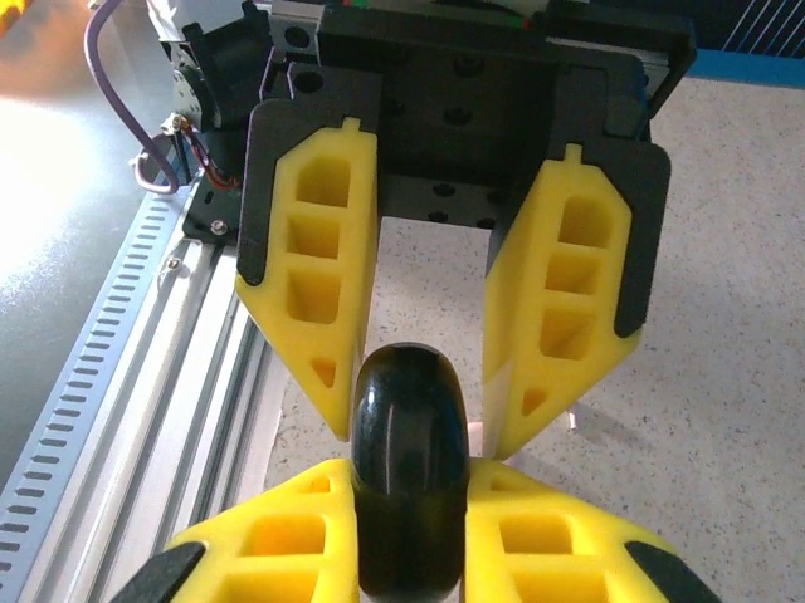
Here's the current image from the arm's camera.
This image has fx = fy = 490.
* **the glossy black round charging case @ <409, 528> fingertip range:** 0.019 m
